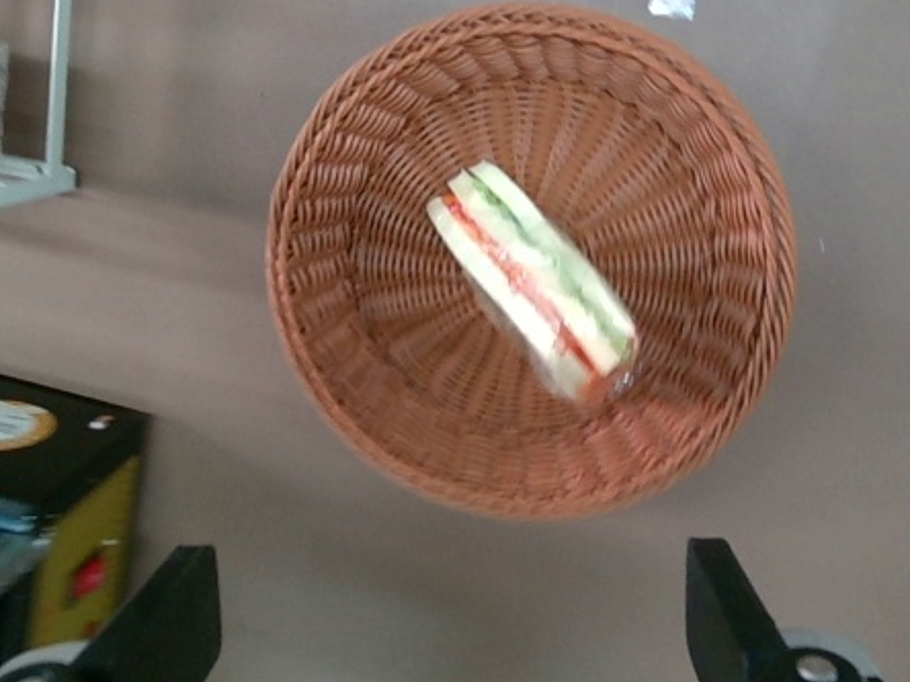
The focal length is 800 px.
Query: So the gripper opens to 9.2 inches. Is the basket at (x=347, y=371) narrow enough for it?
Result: nope
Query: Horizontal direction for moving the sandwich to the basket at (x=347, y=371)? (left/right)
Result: left
